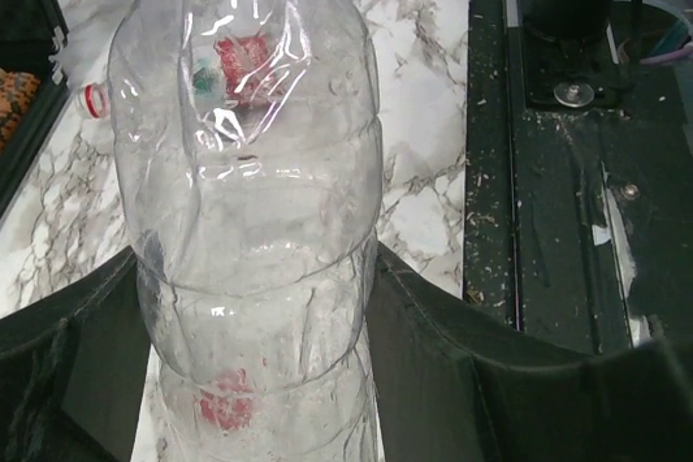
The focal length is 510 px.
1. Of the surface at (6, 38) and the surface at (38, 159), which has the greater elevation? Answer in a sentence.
It's the surface at (6, 38).
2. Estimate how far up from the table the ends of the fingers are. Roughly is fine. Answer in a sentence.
The drop is 0.20 m.
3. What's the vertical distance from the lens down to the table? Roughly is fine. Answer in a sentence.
It's 0.32 m up.
